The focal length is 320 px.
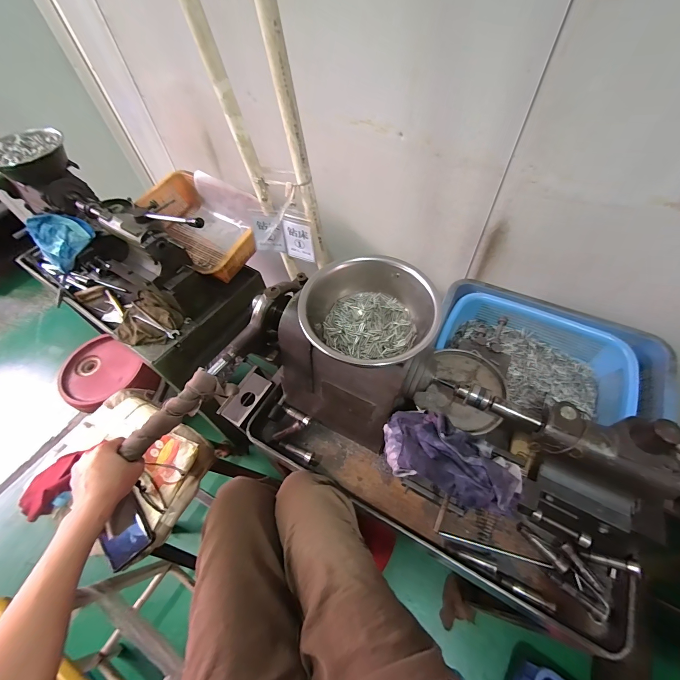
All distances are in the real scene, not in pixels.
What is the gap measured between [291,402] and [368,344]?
324 mm

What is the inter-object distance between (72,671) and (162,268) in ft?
2.303

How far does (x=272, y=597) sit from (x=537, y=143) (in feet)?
2.699

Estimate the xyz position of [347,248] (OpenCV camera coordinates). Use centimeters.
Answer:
(2.5, -29.7, 103.3)

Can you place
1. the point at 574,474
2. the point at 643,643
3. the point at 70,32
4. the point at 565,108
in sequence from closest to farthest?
the point at 574,474 → the point at 565,108 → the point at 643,643 → the point at 70,32

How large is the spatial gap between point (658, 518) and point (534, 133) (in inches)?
24.50

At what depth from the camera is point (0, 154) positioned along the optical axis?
0.726m

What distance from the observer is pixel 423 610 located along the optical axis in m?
1.017

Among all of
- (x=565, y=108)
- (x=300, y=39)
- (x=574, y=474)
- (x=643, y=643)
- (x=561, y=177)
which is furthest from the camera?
(x=643, y=643)

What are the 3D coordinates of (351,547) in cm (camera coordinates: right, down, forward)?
(1.6, 28.4, 43.8)

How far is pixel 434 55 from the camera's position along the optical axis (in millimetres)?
544

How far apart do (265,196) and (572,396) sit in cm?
70.8

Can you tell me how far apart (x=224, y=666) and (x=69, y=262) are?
839 mm

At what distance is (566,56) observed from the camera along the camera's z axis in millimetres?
469

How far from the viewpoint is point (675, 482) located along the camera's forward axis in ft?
1.207

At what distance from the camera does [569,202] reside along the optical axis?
1.937 feet

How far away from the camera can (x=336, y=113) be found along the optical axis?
0.736 metres

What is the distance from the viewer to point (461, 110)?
1.902ft

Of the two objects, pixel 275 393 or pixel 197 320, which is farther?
pixel 197 320

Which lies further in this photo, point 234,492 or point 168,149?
point 168,149

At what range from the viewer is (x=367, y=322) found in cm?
46.5

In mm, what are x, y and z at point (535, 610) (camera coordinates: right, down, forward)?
(297, 411, 487)
